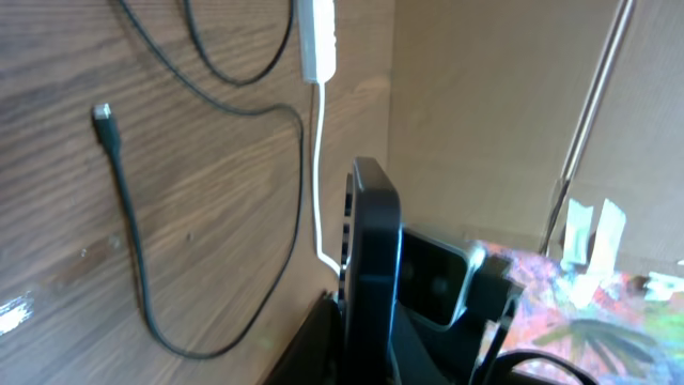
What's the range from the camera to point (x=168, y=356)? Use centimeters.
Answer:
32.8
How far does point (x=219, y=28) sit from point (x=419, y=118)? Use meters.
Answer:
0.640
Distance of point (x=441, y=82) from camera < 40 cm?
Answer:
nope
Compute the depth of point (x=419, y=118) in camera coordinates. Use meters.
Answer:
0.875
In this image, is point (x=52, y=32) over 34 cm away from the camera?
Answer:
nope
